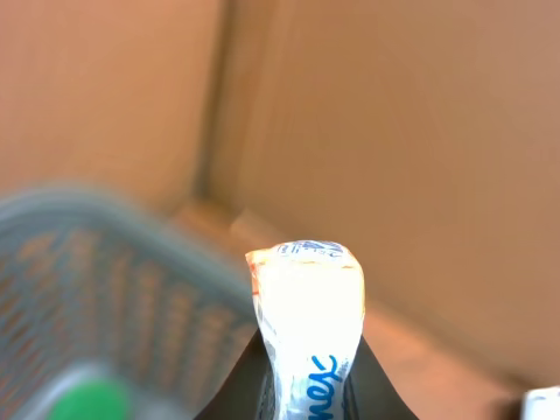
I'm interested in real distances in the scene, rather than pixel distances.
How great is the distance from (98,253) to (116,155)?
0.236 m

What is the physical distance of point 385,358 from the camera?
606 millimetres

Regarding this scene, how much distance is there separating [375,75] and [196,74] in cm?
27.9

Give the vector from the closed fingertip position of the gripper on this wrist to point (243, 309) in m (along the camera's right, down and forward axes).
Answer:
(-0.034, 0.046, 0.211)

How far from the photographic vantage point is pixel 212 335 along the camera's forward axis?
341 mm

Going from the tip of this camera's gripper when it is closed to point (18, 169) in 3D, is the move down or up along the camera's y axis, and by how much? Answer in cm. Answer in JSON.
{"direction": "up", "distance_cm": 7.8}

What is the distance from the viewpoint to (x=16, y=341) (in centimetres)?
36.9

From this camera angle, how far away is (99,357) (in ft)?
1.506

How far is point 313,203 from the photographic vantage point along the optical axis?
66.6cm

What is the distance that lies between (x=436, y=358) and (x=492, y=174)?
0.336 m

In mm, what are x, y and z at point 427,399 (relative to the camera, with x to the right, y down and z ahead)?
(229, 294, 569)

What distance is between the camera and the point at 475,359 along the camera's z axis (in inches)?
25.04

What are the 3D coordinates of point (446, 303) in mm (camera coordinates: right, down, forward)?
(279, 158, 617)

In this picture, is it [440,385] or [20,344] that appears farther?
[440,385]

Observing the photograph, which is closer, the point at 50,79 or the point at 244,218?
the point at 50,79

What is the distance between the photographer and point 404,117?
0.505 m

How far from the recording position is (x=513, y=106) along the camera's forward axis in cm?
42.6

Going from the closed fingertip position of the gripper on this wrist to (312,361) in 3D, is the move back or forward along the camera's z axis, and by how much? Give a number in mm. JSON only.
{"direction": "back", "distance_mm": 21}

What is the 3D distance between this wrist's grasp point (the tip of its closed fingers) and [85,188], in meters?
0.301

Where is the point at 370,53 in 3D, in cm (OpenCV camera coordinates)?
(11.9, -20.6, 48.9)

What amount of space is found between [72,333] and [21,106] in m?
0.242

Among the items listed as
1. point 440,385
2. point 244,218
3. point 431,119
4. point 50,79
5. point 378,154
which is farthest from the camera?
point 244,218

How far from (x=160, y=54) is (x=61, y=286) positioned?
12.71 inches

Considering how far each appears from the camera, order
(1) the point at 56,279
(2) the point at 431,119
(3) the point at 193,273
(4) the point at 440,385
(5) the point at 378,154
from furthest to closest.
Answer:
(4) the point at 440,385, (5) the point at 378,154, (2) the point at 431,119, (1) the point at 56,279, (3) the point at 193,273

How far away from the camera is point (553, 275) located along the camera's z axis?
496 millimetres

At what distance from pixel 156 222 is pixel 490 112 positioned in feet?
1.300
